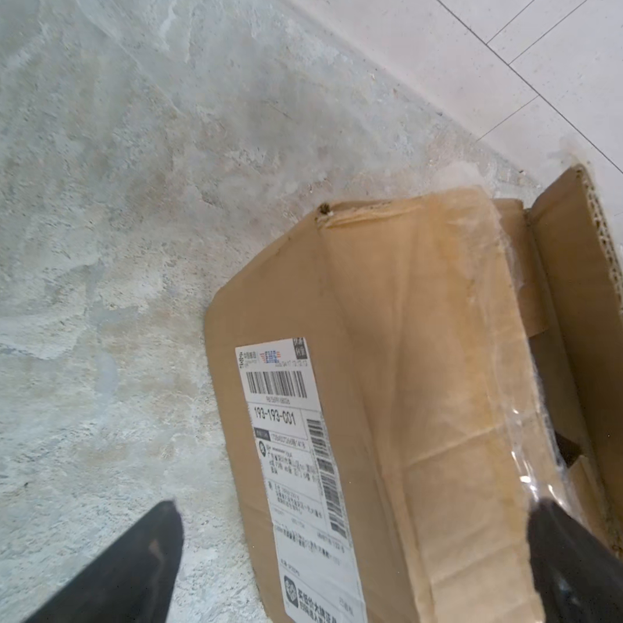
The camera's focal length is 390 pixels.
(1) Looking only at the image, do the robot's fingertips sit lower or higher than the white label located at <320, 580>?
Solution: higher
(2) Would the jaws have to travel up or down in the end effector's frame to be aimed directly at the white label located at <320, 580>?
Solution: down
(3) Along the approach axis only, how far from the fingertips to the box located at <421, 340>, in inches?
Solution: 1.8 inches
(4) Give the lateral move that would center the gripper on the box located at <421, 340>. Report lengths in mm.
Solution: 23 millimeters to the right
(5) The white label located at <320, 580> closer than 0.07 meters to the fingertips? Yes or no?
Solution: no
